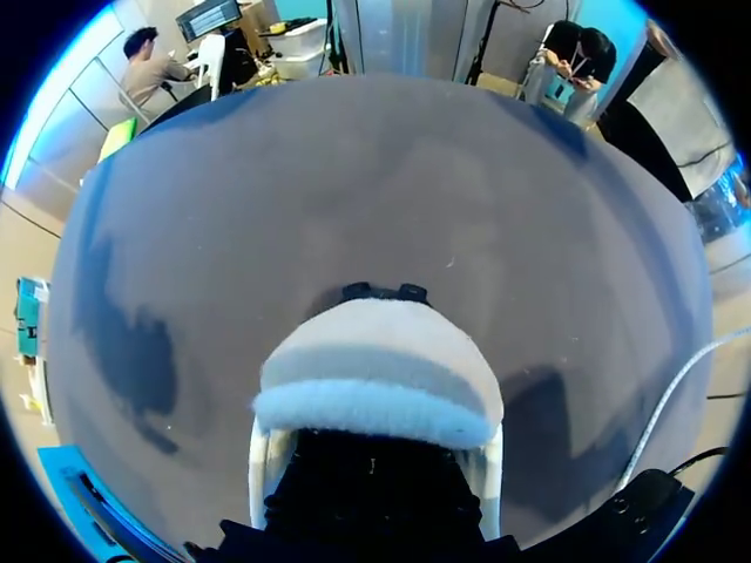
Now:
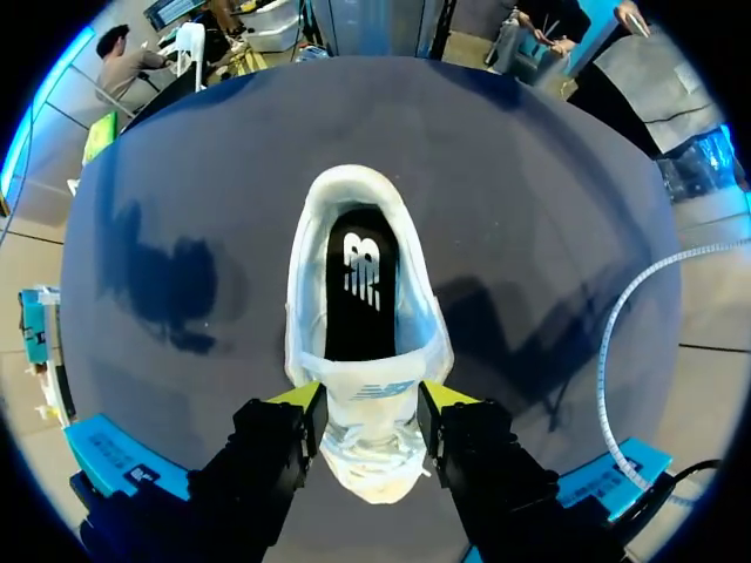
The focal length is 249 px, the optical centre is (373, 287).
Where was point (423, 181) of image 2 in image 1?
[482, 269]
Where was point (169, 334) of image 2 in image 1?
[132, 416]
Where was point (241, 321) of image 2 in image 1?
[207, 440]
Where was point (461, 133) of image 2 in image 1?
[530, 192]
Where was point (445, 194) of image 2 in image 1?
[512, 291]
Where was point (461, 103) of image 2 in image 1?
[524, 148]
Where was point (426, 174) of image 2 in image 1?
[487, 257]
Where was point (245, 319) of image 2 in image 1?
[212, 440]
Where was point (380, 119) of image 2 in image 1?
[419, 161]
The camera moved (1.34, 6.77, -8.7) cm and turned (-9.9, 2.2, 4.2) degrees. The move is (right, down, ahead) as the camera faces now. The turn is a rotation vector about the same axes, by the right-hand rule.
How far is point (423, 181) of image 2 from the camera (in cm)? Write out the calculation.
Match in image 1: (482, 269)
Lens distortion: too large to triangulate
Depth: about 24.1 cm
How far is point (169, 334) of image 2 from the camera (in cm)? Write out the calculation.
Match in image 1: (132, 416)
Lens distortion: too large to triangulate
Depth: about 23.4 cm
